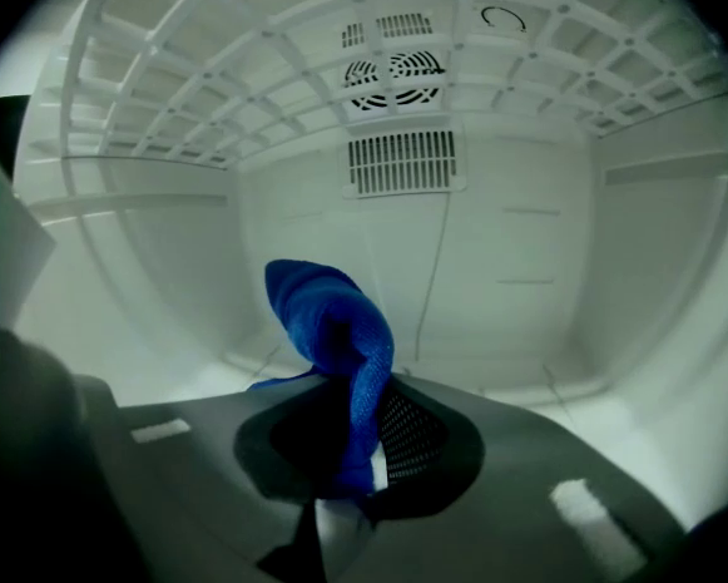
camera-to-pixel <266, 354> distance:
19 cm
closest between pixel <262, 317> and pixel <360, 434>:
pixel <360, 434>
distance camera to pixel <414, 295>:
17 cm
